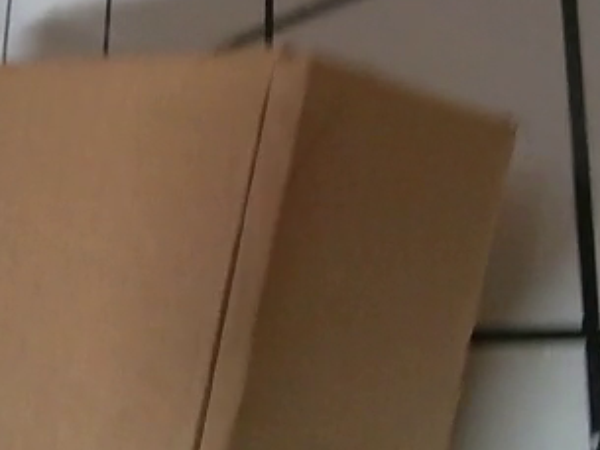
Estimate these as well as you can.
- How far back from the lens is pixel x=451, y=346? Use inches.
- The camera sees pixel x=451, y=346 at a depth of 6.1in.
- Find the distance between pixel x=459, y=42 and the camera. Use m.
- The camera sees pixel x=459, y=42 at a depth of 0.200m.
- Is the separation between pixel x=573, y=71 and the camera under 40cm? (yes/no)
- yes
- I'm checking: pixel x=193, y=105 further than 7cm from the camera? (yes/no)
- yes
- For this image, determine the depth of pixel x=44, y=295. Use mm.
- The range from the camera to pixel x=44, y=295 is 189mm.
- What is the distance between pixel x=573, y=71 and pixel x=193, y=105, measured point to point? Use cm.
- Between pixel x=573, y=71 and pixel x=193, y=105, the distance is 8.9cm.
